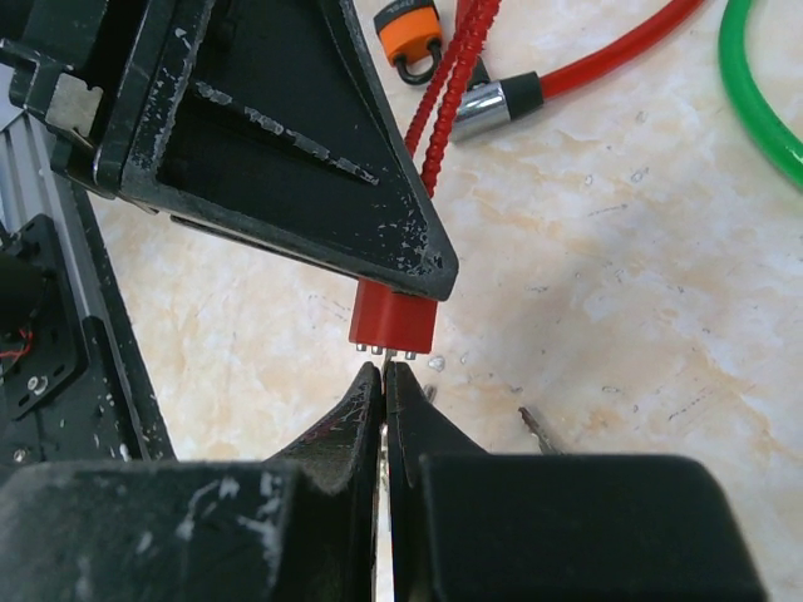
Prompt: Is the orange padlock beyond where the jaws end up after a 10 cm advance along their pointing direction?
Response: Yes

